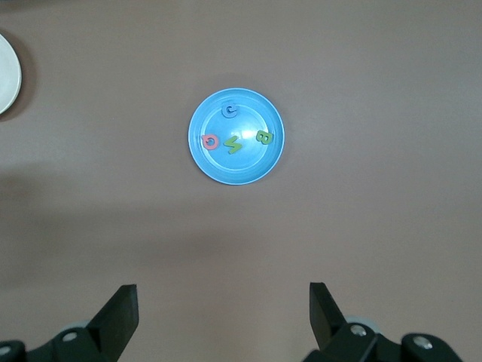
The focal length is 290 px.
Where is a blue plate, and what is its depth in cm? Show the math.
Location: (236, 132)
Edges: (188, 136), (284, 136)
Apparent size = 284 - 188 = 96 px
Actual size ~ 20.0 cm
Depth = focal length * actual size / apparent size = 290 * 20.0 / 96 = 60.4 cm
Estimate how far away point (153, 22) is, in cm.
61.1
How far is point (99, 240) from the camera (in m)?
0.635
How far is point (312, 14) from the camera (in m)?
0.610
